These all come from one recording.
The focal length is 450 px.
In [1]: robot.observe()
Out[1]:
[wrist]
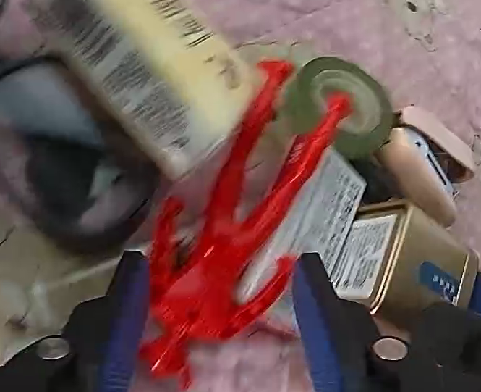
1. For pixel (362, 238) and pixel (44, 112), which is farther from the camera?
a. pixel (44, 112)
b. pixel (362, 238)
b.
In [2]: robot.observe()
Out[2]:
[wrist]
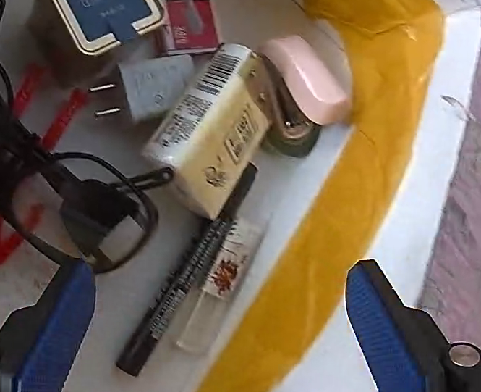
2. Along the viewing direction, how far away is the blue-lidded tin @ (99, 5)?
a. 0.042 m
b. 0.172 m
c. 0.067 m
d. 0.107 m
b.
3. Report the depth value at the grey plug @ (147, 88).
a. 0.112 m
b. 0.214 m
b.
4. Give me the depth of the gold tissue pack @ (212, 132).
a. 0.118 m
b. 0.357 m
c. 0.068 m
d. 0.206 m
d.
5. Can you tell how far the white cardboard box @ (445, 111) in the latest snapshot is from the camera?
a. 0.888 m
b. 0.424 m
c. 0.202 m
c.
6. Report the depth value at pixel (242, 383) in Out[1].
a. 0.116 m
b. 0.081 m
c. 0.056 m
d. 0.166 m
d.
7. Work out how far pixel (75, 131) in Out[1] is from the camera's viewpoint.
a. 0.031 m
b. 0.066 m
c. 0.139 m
c.
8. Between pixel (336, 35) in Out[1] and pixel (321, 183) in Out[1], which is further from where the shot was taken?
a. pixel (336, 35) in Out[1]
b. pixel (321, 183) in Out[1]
a.
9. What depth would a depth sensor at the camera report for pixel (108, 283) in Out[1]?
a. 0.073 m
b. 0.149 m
b.
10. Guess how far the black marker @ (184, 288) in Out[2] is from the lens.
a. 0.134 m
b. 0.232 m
b.
